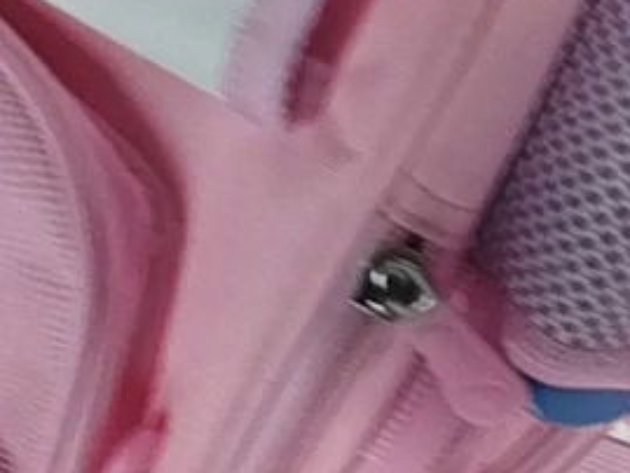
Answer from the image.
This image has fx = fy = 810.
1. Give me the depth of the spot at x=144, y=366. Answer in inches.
6.1 in
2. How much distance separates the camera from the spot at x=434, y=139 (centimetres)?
12.1 cm
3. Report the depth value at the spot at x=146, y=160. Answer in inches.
5.6 in
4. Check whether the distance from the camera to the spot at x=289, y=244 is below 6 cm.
No
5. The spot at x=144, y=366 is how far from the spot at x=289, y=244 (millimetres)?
44 mm
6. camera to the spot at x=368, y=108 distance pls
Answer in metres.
0.120 m
